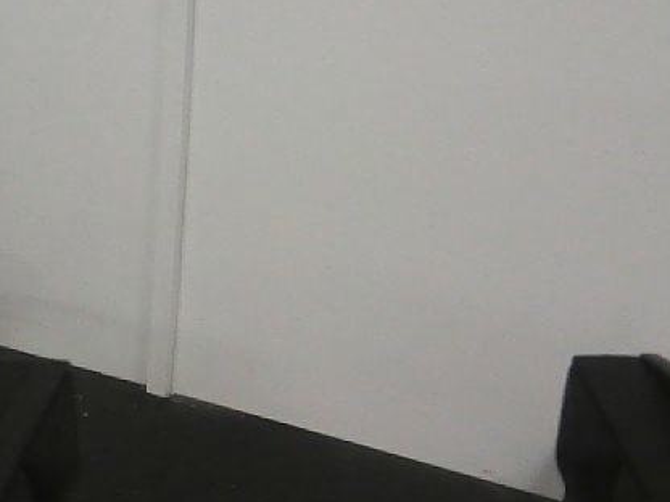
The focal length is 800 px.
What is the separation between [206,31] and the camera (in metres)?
0.787

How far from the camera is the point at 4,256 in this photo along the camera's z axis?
3.075 ft

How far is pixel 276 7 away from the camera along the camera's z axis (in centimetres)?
75.8

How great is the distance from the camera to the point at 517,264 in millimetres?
744

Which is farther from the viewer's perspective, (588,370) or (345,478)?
(345,478)

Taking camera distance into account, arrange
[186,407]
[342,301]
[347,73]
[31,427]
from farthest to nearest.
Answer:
[186,407], [342,301], [347,73], [31,427]

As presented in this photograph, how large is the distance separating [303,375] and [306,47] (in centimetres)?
34.1

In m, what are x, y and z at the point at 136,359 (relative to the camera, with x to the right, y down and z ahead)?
(-0.226, 0.124, 0.911)

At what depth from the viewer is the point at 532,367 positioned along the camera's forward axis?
30.03 inches

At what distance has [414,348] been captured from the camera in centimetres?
79.8

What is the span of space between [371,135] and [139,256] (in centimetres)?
30.1

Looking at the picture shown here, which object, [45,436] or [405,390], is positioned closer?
[45,436]

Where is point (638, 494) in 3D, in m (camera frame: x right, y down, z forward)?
(0.033, 0.027, 0.091)

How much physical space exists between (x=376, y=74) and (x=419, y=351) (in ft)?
0.905

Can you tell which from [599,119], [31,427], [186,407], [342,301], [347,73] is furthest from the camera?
[186,407]

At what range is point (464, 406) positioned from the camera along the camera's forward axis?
0.794 meters

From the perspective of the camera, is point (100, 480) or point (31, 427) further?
point (100, 480)

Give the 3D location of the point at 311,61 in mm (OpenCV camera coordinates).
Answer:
(-22, -184, 760)

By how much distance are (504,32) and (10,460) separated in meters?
0.670

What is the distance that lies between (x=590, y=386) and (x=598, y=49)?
630mm

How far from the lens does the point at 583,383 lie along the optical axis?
0.108m

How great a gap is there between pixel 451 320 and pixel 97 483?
358mm

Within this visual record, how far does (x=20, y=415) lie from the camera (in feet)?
0.330
